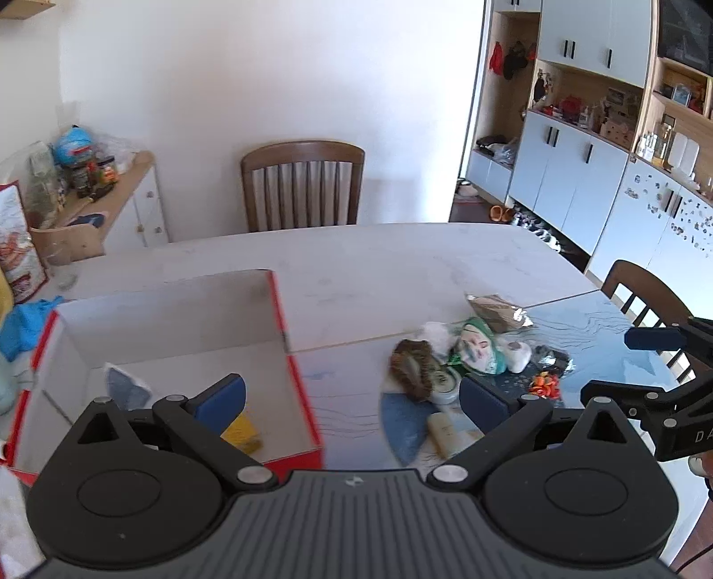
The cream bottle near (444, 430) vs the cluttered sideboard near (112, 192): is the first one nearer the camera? Yes.
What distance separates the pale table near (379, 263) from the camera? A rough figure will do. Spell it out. Fifty-six centimetres.
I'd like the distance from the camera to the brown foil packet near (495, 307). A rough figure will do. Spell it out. Forty-three centimetres.
